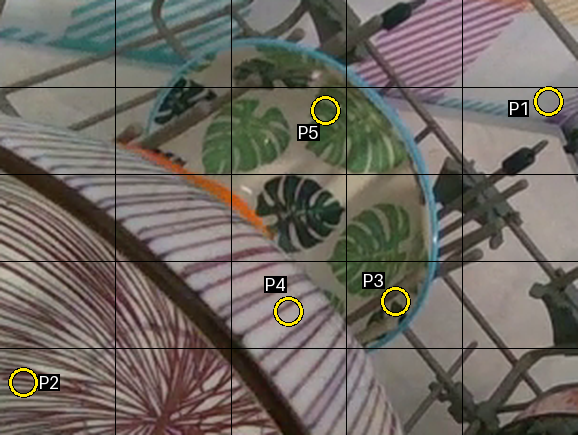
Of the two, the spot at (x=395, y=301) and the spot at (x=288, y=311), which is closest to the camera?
spot at (x=288, y=311)
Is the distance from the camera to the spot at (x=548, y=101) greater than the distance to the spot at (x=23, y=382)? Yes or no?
yes
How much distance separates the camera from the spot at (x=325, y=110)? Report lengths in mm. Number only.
296
